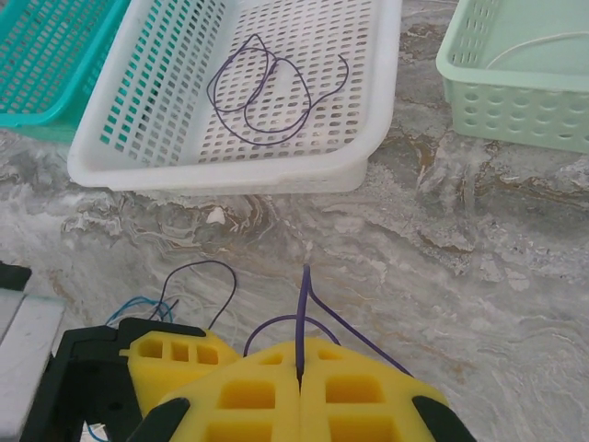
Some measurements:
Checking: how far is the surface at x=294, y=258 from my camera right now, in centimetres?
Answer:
30.3
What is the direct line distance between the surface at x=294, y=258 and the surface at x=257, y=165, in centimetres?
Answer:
11.0
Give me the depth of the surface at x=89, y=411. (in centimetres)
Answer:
15.2
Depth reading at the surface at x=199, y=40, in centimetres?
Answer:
41.1
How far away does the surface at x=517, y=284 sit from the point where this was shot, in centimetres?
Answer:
23.5
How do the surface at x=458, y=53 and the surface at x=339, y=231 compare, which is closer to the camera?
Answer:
surface at x=458, y=53
